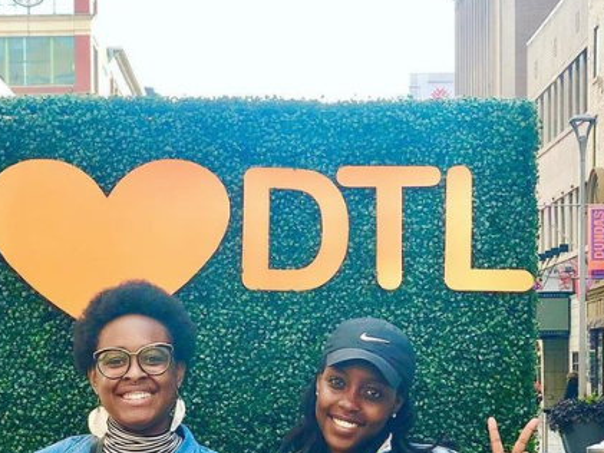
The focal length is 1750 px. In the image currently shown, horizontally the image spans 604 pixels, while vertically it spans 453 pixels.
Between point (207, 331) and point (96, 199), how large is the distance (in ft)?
2.80

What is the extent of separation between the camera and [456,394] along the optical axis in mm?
8638

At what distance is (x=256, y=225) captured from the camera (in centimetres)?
870

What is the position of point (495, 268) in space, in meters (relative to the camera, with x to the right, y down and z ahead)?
(0.96, 0.21, 8.78)

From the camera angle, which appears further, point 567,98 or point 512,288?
point 567,98

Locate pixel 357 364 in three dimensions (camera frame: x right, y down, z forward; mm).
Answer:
(160, 396, 5016)

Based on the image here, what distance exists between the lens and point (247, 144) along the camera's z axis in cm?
883

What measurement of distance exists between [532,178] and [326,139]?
1053 millimetres

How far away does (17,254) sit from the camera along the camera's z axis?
856 centimetres

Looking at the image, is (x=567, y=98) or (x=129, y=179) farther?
(x=567, y=98)

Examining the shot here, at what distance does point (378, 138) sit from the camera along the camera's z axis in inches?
348

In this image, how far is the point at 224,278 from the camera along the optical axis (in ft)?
28.5

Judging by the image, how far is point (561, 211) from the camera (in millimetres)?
59960

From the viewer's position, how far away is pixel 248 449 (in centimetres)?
865

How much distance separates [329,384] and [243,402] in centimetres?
358

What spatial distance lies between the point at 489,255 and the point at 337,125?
1003 millimetres

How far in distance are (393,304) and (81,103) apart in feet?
6.05

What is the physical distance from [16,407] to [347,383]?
380 centimetres

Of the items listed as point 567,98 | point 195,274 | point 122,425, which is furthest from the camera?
point 567,98

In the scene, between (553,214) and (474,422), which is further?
(553,214)

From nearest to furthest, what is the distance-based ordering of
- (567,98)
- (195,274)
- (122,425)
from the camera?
(122,425), (195,274), (567,98)

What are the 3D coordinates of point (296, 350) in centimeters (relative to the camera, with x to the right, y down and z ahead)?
(-3, 61, 866)

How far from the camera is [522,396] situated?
343 inches
